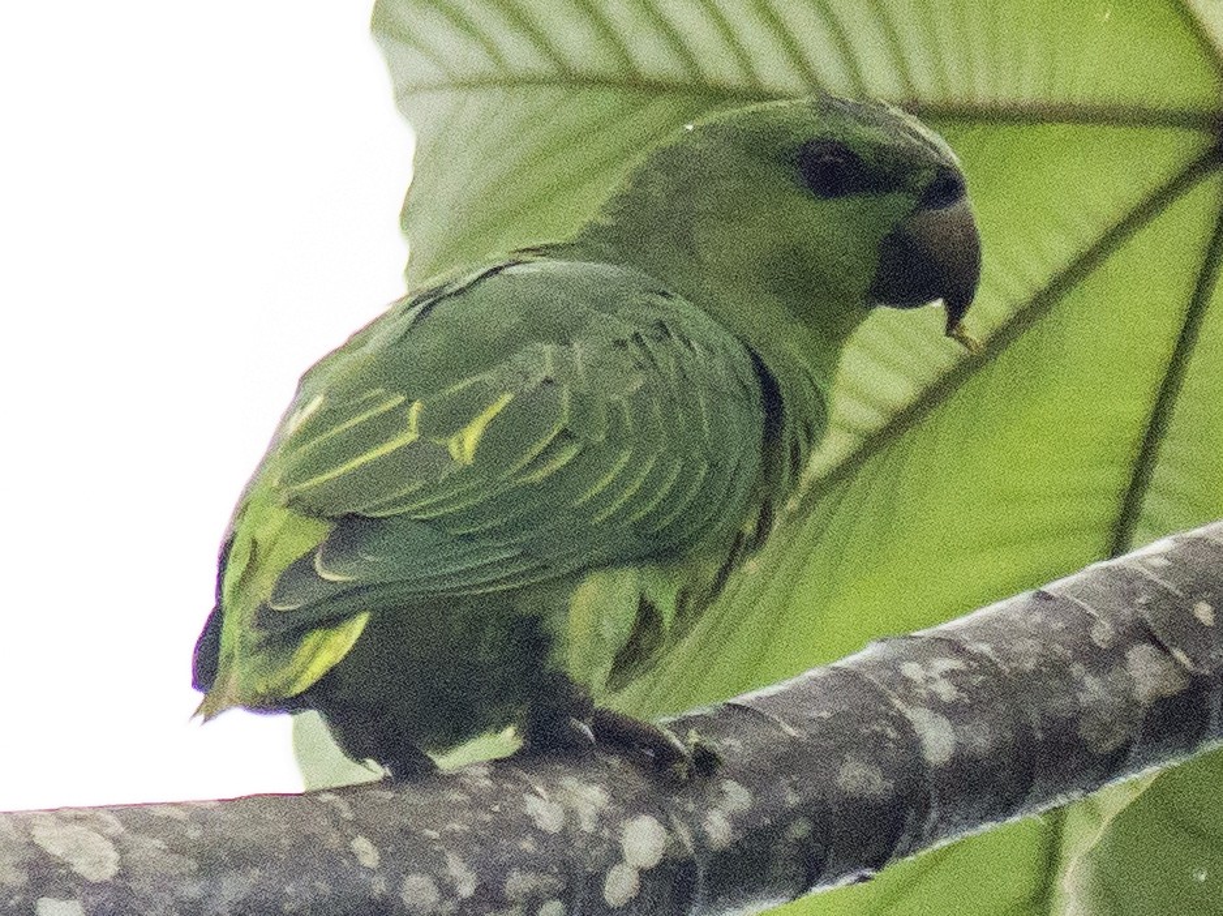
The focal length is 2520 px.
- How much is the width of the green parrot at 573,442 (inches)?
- About 3.9 in
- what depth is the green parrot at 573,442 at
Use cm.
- About 59.9 cm
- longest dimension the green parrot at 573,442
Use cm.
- About 22.5 cm
